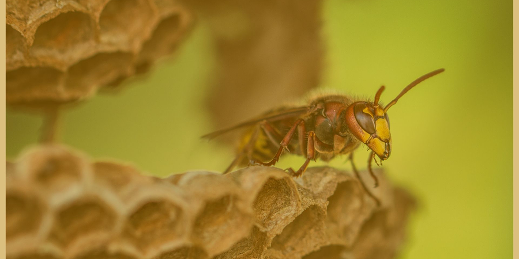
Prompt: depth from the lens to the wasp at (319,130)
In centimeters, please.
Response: 8.0 cm

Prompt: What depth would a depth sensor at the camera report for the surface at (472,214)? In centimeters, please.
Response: 8.6 cm

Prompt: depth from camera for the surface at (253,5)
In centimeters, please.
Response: 9.9 cm

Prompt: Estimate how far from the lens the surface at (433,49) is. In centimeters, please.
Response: 8.6 cm

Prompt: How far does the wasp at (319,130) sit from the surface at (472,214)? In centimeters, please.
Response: 2.2 cm

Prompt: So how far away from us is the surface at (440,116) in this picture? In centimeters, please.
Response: 8.8 cm

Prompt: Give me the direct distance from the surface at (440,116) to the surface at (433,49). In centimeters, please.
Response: 0.8 cm

